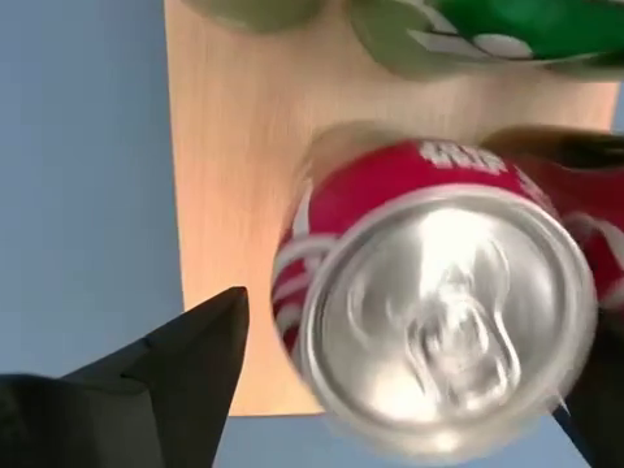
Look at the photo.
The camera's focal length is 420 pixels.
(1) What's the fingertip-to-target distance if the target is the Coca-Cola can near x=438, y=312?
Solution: The Coca-Cola can near x=438, y=312 is 0.036m away.
